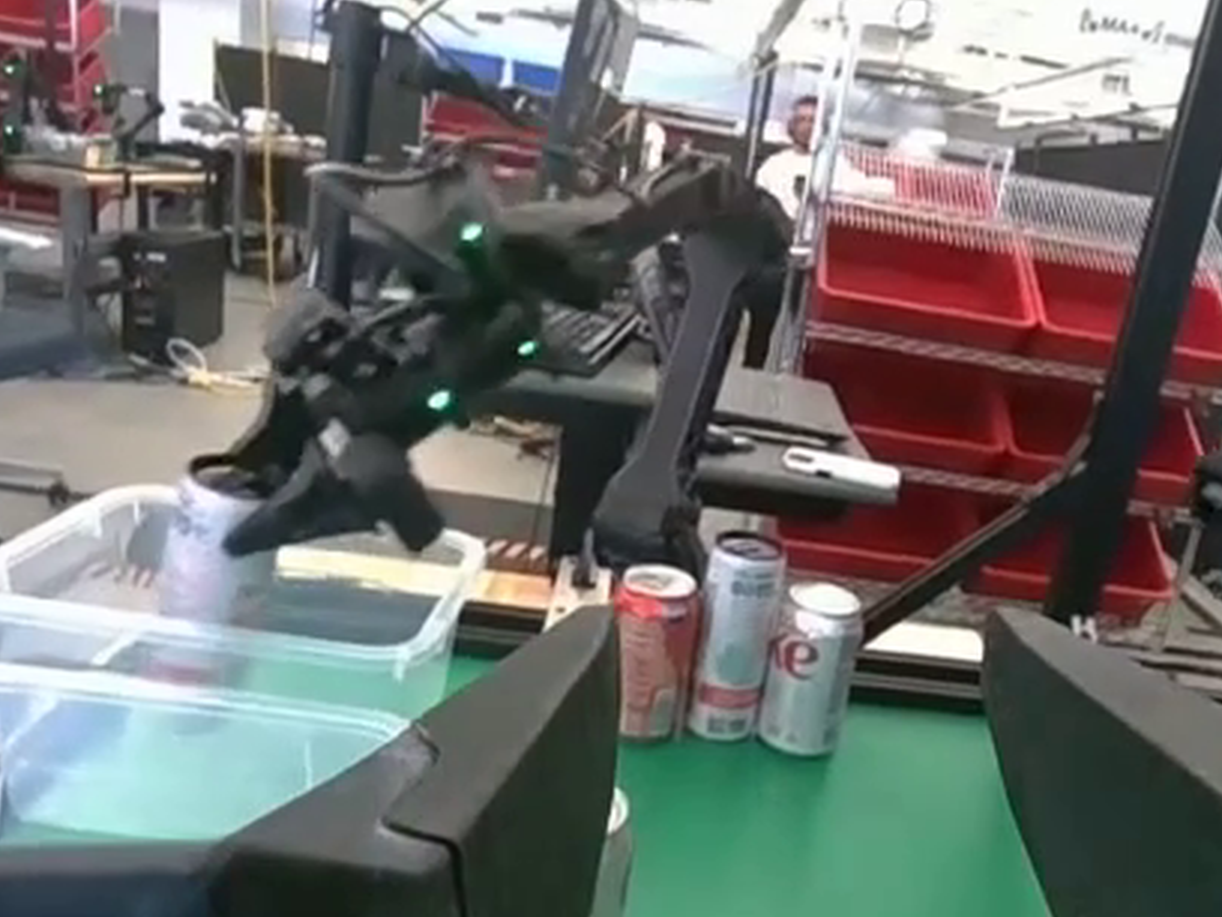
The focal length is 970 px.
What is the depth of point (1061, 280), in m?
2.67
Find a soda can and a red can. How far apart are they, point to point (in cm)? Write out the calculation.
Soda can: pixel (819, 642), depth ≈ 70.4 cm
Red can: pixel (660, 588), depth ≈ 70.4 cm
Difference in the image plane ≈ 12.1 cm
Depth difference = 70.4 − 70.4 = 0.0 cm
Straight-line distance = √(difference in the image plane² + depth difference²) = √(12.1² + 0.0²) = 12.1 cm
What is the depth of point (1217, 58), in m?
0.69
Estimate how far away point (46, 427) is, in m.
3.42
